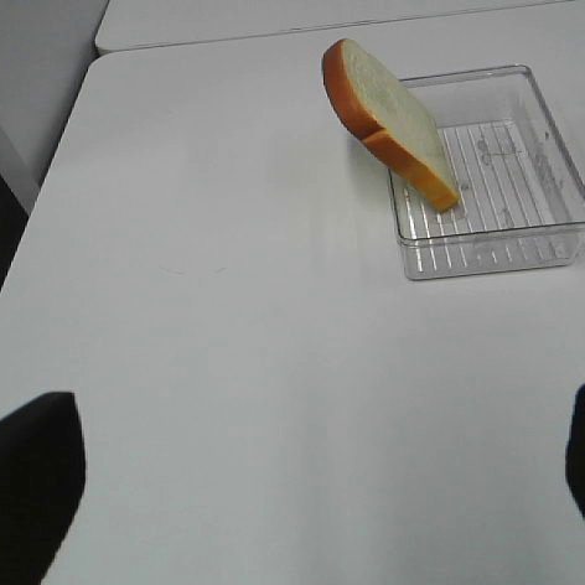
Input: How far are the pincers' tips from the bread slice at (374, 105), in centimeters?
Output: 34.7 centimeters in a straight line.
